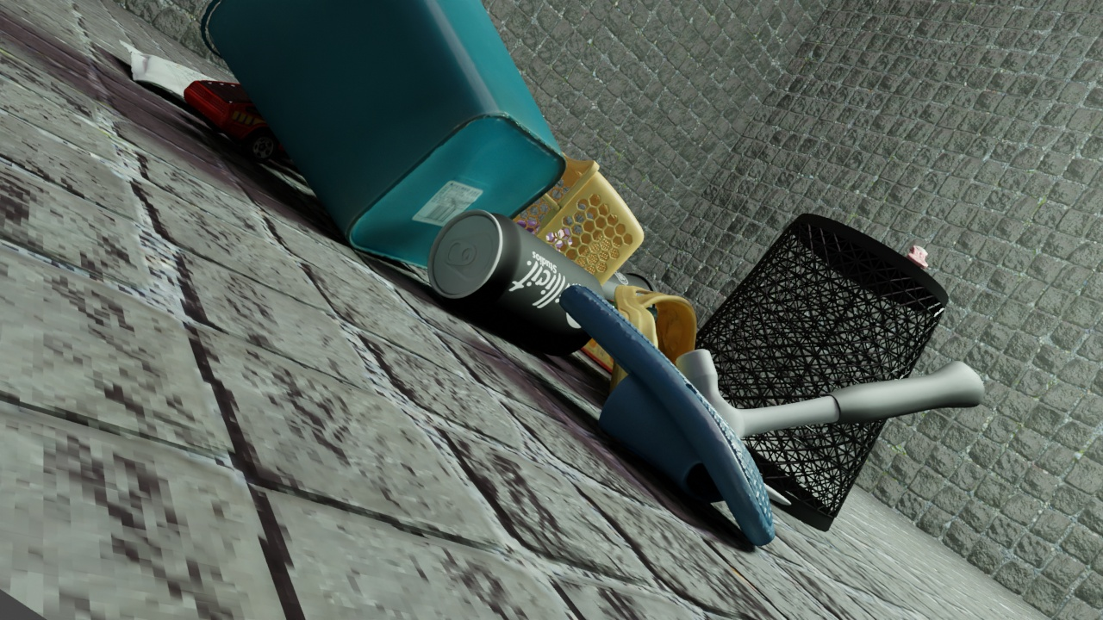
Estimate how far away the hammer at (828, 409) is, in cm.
64.9
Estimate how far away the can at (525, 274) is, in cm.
63.2
